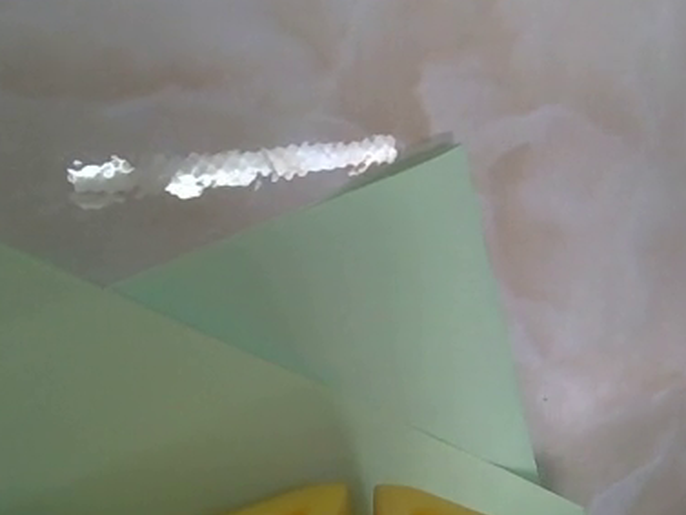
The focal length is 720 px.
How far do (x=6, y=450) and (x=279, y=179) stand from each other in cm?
4.1

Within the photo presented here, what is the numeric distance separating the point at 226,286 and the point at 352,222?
18 millimetres

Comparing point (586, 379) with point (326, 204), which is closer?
point (326, 204)

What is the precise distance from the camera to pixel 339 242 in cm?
8.9

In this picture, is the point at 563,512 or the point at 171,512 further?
the point at 563,512

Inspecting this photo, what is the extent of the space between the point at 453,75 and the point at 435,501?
0.175 ft

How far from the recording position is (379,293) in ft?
0.308

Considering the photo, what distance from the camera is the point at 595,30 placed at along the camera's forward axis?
0.105 metres

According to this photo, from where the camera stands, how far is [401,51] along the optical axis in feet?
0.292

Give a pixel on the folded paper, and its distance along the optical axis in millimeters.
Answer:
(148, 395), 80 millimeters

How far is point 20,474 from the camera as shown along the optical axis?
0.243 ft

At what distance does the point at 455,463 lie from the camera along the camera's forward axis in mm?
104

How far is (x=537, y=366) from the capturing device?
11.0 centimetres

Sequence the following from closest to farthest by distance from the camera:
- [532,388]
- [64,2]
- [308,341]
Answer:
[64,2] → [308,341] → [532,388]

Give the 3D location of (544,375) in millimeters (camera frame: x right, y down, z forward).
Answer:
(32, 18, 112)

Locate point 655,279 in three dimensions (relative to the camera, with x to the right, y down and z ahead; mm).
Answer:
(54, 4, 122)

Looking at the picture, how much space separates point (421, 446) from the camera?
101 millimetres
